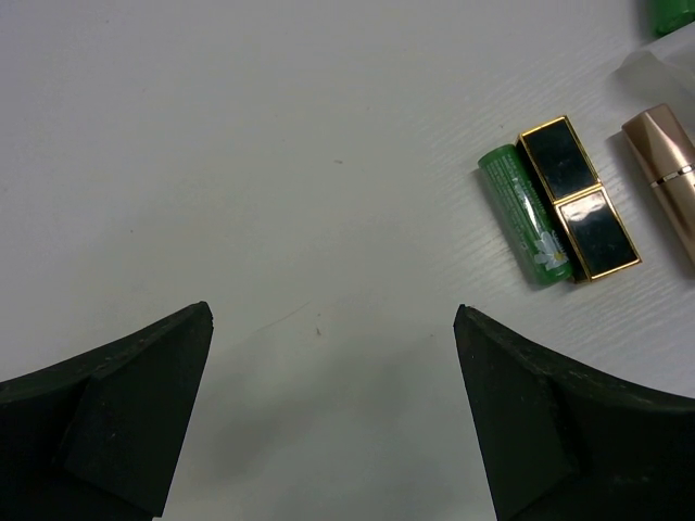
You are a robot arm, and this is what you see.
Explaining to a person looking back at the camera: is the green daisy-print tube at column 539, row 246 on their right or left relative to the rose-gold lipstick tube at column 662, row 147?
right

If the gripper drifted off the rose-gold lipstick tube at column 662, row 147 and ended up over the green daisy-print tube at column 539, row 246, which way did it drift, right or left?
left

